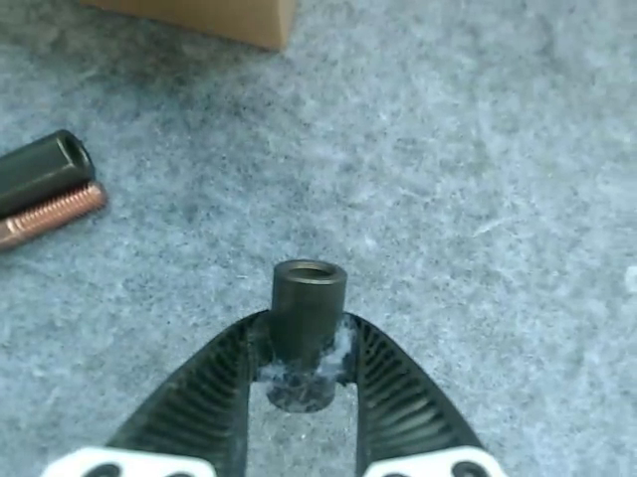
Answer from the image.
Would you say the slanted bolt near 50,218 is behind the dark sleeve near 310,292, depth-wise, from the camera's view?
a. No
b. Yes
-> b
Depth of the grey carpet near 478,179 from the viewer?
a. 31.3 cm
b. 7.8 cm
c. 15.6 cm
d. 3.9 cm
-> c
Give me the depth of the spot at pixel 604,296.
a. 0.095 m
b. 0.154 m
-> b
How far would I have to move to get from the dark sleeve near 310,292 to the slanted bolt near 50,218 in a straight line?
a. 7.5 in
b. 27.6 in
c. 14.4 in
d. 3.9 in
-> d
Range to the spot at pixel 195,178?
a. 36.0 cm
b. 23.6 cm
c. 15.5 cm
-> c
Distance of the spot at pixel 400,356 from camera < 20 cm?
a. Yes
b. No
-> a
